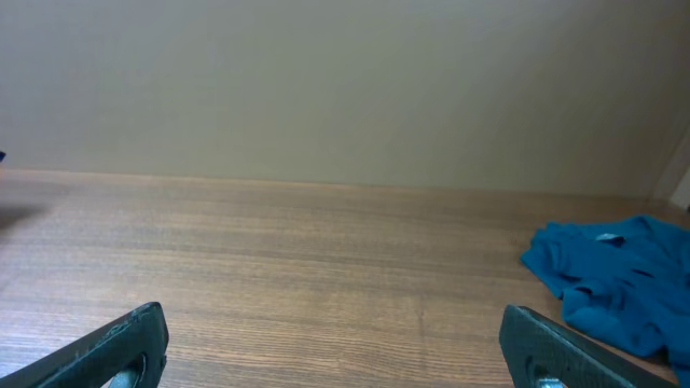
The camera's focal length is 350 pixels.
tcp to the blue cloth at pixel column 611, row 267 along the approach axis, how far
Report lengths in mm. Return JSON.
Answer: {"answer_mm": 246}
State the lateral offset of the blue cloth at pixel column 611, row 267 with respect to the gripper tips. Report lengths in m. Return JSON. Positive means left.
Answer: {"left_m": -0.298}
